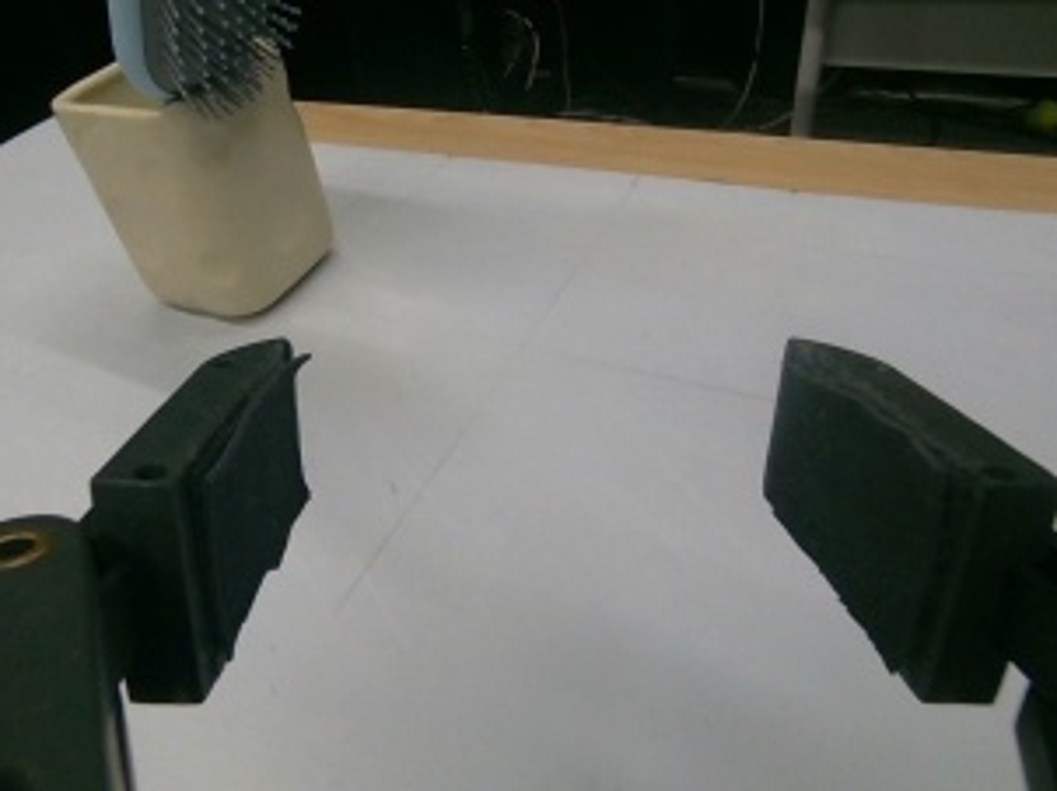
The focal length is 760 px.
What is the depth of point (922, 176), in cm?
40.3
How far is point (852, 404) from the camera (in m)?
0.08
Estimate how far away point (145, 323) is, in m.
0.38
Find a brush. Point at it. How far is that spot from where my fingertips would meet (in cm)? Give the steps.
Where the fingertips would meet: at (534, 415), depth ≈ 11.2 cm
Brush: at (204, 5), depth ≈ 26.0 cm
Ahead = object depth − fingertip depth = 26.0 − 11.2 = 14.8 cm
Right of the fingertips ≈ -10.1 cm
Down from the fingertips ≈ -13.2 cm
Total distance = √(ahead² + right² + down²) = √(14.8² + (-10.1)² + (-13.2)²) = 22.3 cm
